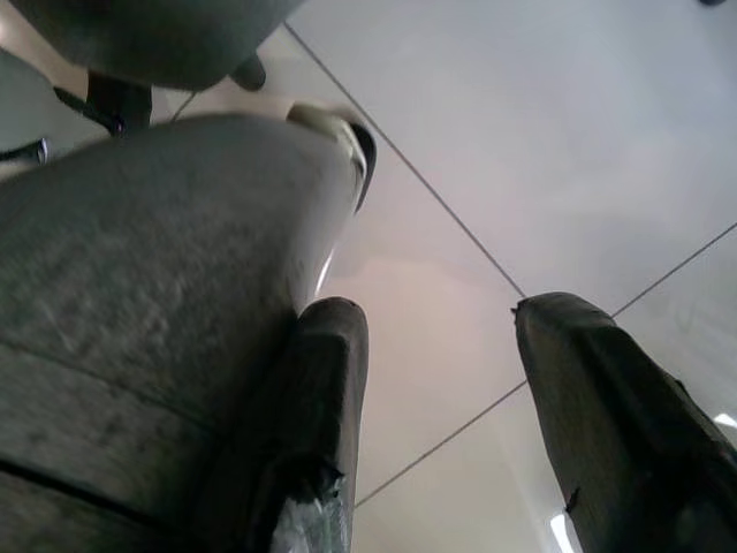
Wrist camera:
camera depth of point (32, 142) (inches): 14
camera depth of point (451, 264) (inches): 24
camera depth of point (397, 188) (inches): 23
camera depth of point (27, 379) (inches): 3
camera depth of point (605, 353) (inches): 3
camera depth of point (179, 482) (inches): 3
